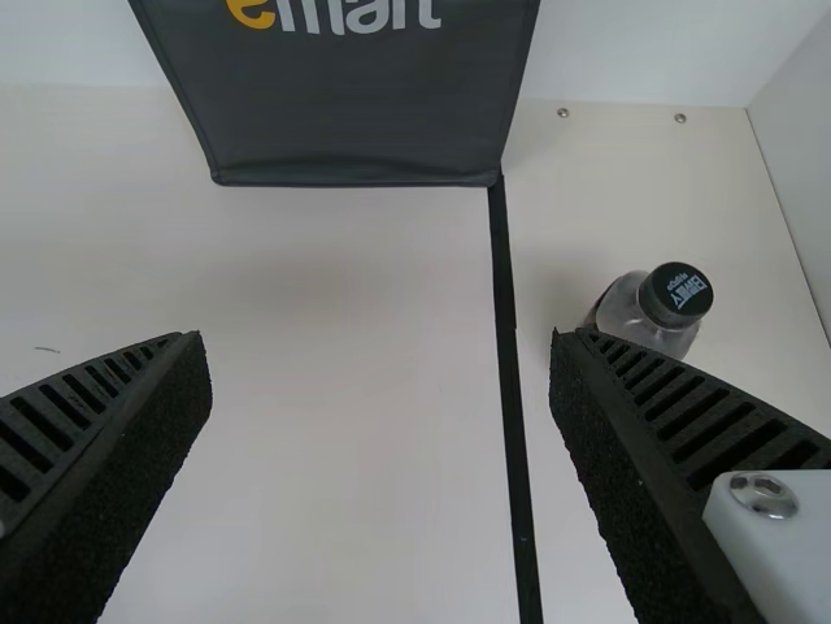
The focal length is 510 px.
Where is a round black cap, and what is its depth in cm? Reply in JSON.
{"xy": [677, 293], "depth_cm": 30.7}
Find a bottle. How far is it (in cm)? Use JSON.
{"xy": [656, 308], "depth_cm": 30.8}
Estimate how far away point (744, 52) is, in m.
0.540
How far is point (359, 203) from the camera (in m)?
0.525
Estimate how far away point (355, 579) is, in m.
0.382
